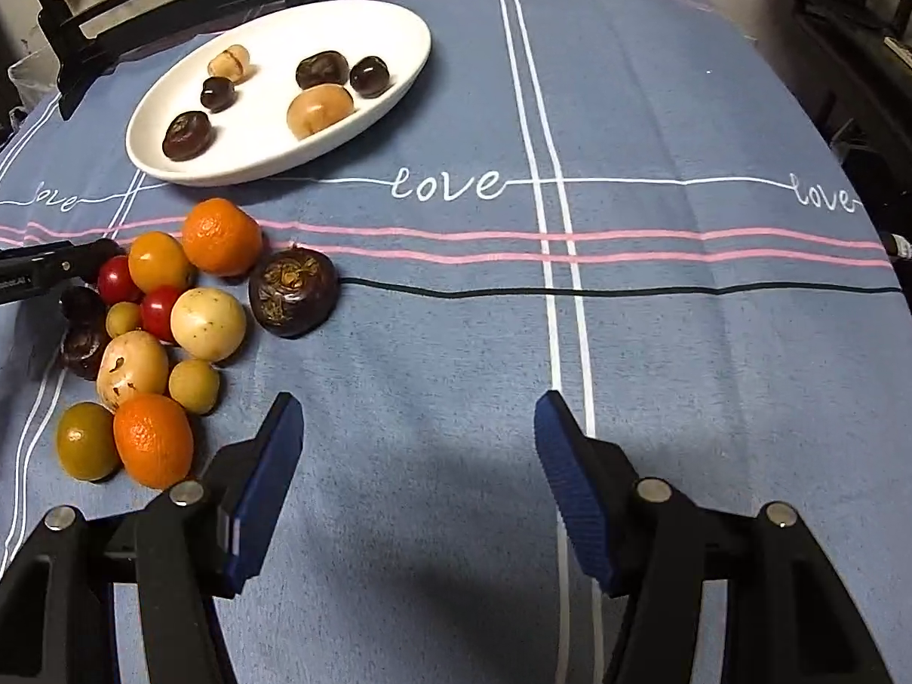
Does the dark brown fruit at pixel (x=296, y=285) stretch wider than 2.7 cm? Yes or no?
Yes
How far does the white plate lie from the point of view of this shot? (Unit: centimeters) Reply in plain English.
Depth: 31 cm.
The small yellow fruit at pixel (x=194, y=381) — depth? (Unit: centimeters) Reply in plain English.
20 cm, roughly.
